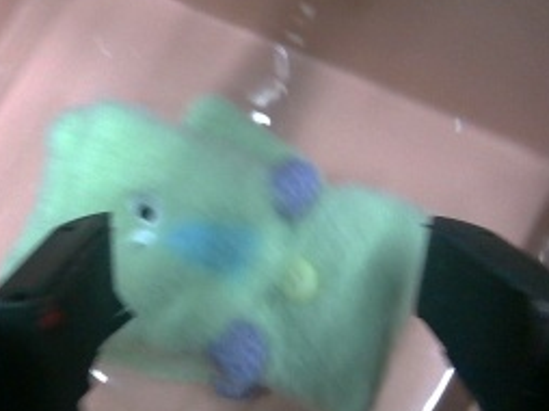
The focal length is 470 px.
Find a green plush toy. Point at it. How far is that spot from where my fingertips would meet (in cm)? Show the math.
Where the fingertips would meet: at (264, 263), depth ≈ 11.4 cm
Green plush toy: at (266, 258), depth ≈ 12.4 cm
Forward = object depth − fingertip depth = 12.4 − 11.4 = 1.0 cm
Right of the fingertips ≈ 0.2 cm
Down from the fingertips ≈ 0.0 cm
Straight-line distance = √(forward² + right² + down²) = √(1.0² + 0.2² + 0.0²) = 1.0 cm
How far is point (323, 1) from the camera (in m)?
0.15
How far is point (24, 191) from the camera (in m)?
0.19
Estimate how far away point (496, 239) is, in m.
0.09
